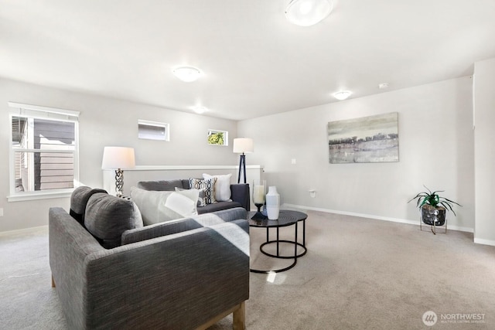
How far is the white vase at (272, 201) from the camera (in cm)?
247.1
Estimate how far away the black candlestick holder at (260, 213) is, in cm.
264.6
